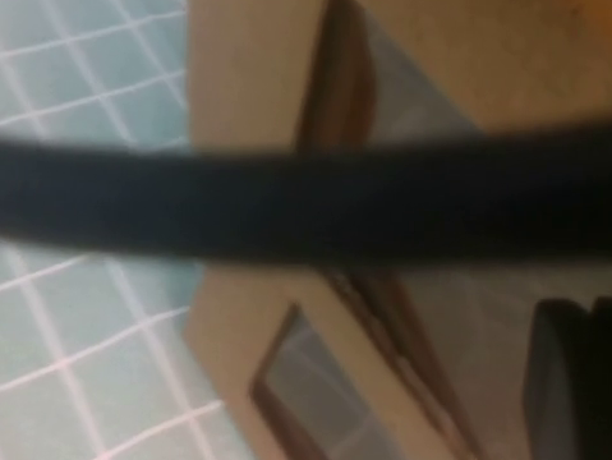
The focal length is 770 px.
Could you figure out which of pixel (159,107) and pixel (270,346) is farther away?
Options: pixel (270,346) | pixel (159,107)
pixel (159,107)
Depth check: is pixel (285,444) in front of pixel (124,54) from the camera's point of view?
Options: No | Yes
Yes
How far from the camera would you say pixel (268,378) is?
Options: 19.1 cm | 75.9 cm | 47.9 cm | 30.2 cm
30.2 cm
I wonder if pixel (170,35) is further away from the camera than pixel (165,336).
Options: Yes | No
Yes
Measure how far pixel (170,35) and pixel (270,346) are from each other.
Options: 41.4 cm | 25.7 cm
25.7 cm
